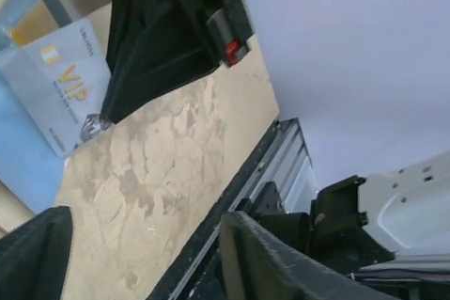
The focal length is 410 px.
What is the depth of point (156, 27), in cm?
21.8
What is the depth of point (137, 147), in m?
0.352
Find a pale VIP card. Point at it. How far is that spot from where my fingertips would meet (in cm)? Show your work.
Where the fingertips would meet: pixel (145, 217), depth ~ 14.8 cm
Pale VIP card: pixel (49, 83), depth ~ 22.7 cm
Ahead = object depth - fingertip depth = 22.7 - 14.8 = 7.9 cm
Right of the fingertips ~ -5.8 cm
Down from the fingertips ~ -6.2 cm
Total distance = sqrt(ahead**2 + right**2 + down**2) = sqrt(7.9**2 + (-5.8)**2 + (-6.2)**2) = 11.6 cm
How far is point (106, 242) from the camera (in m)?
0.304
